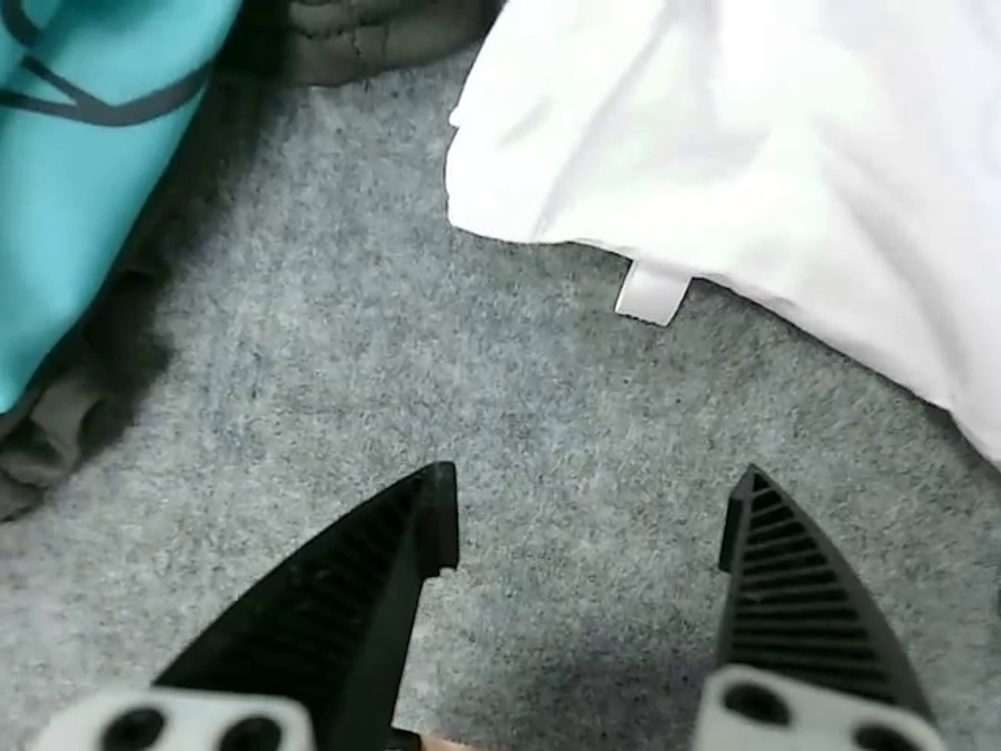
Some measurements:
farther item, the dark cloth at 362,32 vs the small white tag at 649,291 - the small white tag
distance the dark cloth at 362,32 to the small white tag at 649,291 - 0.09 meters
